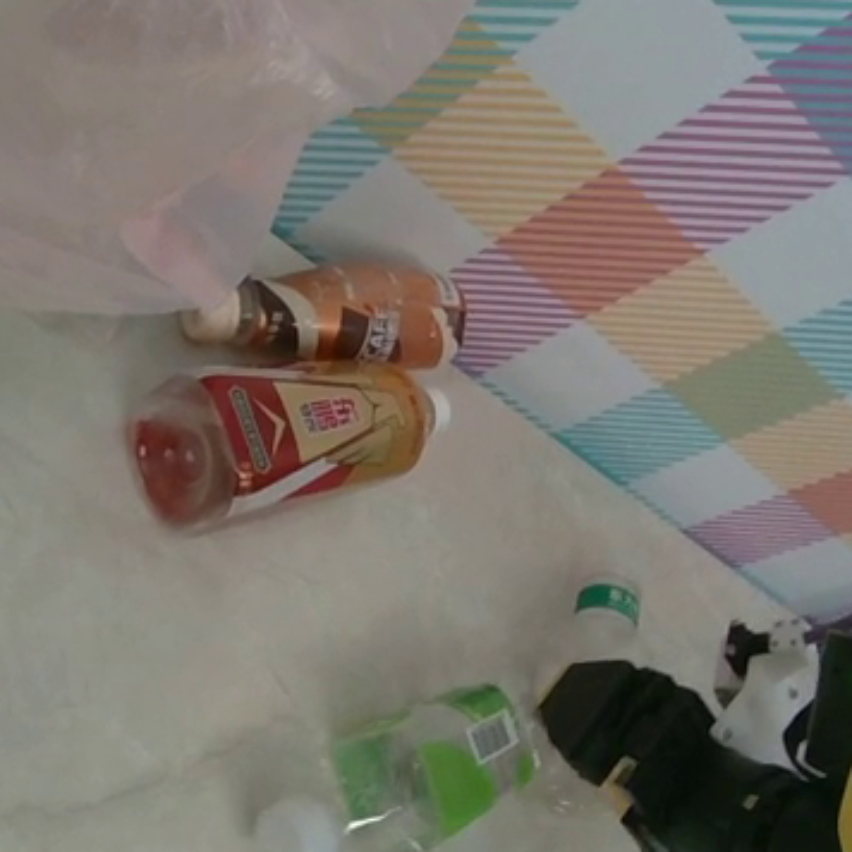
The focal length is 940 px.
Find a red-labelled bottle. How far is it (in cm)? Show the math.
Pixel: (230, 443)
Edge pixels: (272, 369), (308, 496)
Span in pixels = sqrt((308 - 272)^2 + (496 - 369)^2) = 132 px
True span: about 5.8 cm
Depth = focal length * true span / span in pixels = 940 * 5.8 / 132 = 41.3 cm
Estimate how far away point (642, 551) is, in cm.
71.4
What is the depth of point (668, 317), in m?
0.60
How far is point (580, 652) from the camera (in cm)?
59.0
